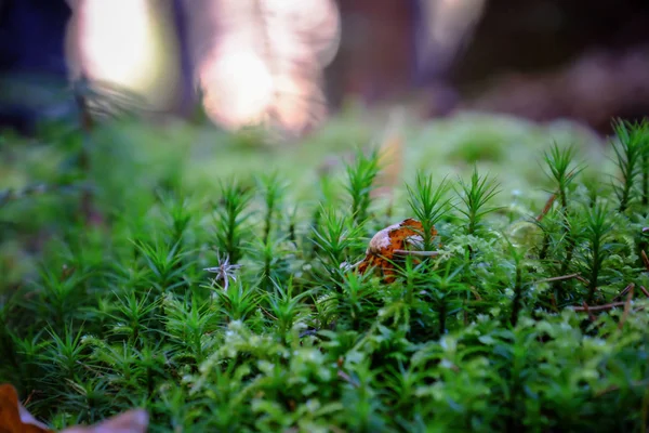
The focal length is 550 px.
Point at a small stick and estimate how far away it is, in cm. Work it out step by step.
Location: (598, 306)
Edges: (573, 309), (625, 303)
Span in pixels = √((625 - 573)² + (309 - 303)²) = 52 px
Real span ≈ 1.6 cm
Distance = focal length · real span / span in pixels = 550 · 1.6 / 52 = 16.9 cm
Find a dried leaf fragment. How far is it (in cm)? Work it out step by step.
Location: (392, 247)
Edges: (360, 273), (420, 222)
Span in pixels = √((420 - 360)² + (273 - 222)²) = 79 px
Real span ≈ 2.7 cm
Distance = focal length · real span / span in pixels = 550 · 2.7 / 79 = 18.8 cm
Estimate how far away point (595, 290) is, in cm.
18.4
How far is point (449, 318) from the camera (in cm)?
17.3
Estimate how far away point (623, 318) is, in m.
0.161
